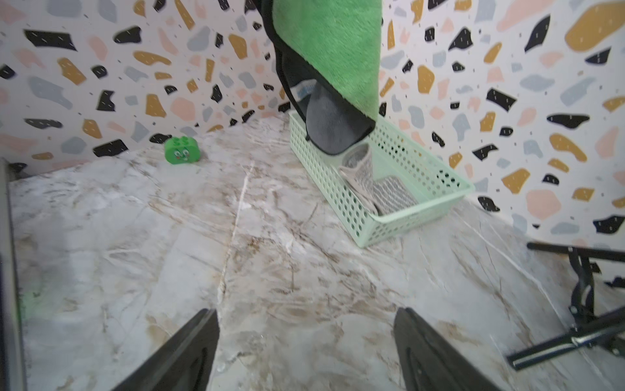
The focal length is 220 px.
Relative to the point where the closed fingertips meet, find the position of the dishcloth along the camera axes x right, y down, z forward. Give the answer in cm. (2.6, -18.1, 11.8)
